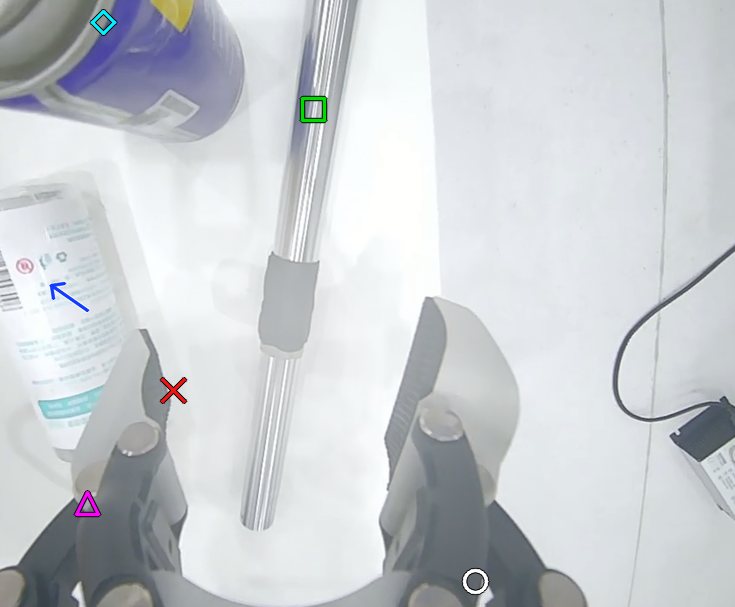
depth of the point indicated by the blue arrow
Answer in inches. roughly 4.7 in
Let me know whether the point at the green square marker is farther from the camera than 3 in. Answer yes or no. yes
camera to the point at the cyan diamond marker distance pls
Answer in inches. roughly 2.1 in
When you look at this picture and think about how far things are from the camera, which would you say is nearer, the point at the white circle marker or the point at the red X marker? the point at the white circle marker
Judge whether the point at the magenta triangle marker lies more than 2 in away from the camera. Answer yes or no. yes
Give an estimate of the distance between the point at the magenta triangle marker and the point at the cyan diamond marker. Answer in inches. roughly 3.2 in
